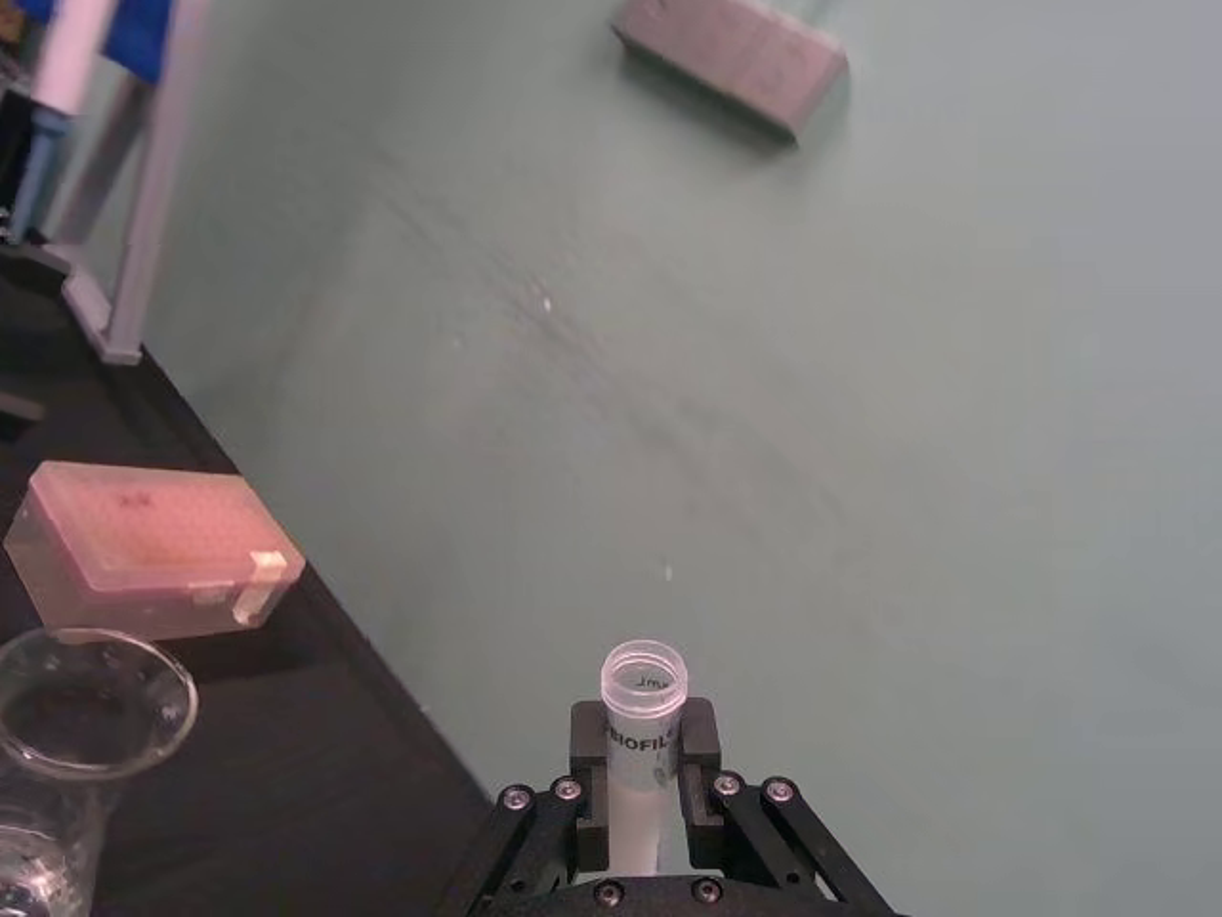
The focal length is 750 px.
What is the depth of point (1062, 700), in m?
0.622
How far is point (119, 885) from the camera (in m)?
0.294
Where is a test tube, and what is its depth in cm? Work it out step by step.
Position in the image: (642, 669)
Edge pixels: (608, 757), (676, 757)
Apparent size = 676 - 608 = 68 px
Actual size ≈ 1.4 cm
Depth = focal length · actual size / apparent size = 750 · 1.4 / 68 = 15.4 cm
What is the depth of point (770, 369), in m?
0.751
